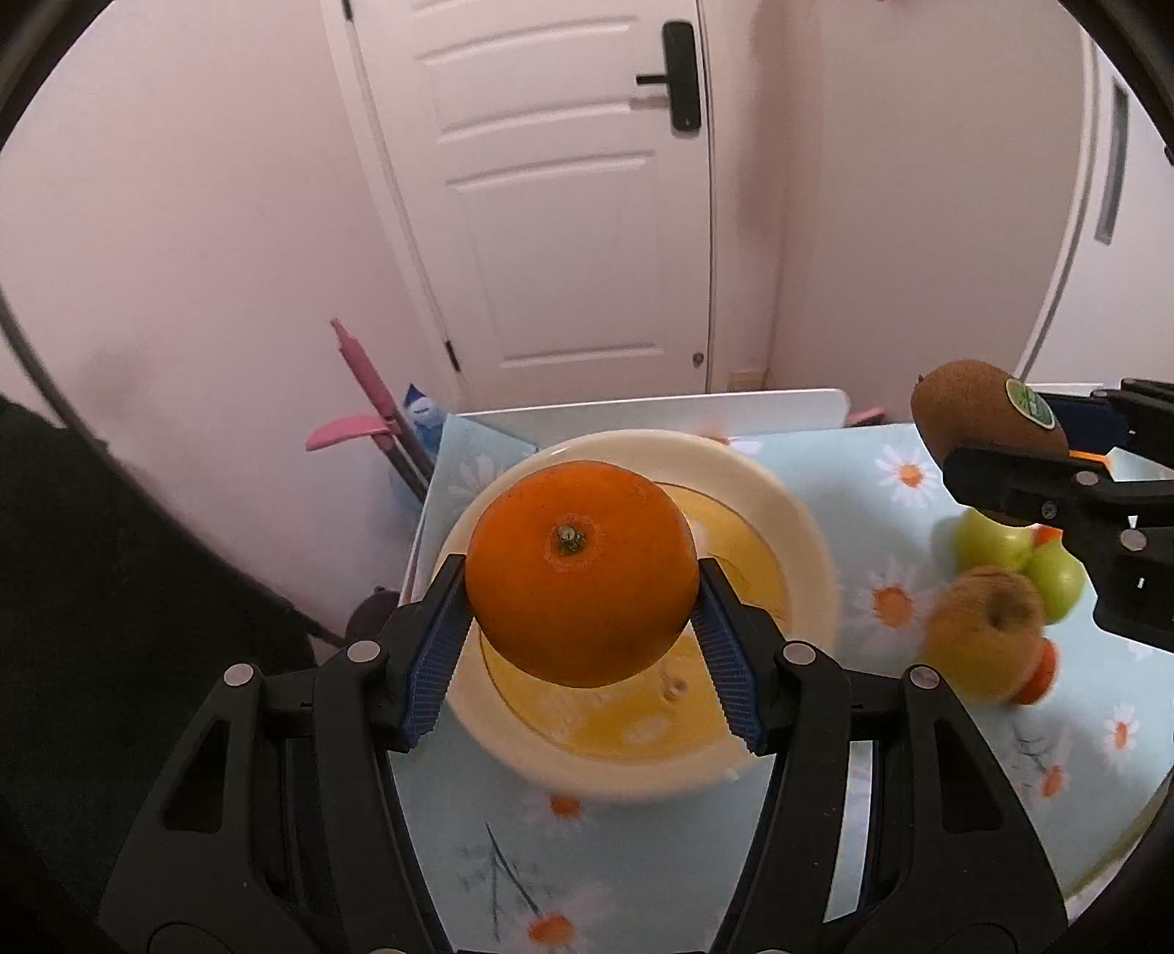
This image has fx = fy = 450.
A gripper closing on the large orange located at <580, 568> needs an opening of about 5.1 cm.
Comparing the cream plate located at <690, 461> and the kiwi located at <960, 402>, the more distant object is the cream plate.
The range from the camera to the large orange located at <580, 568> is 8.4 cm.
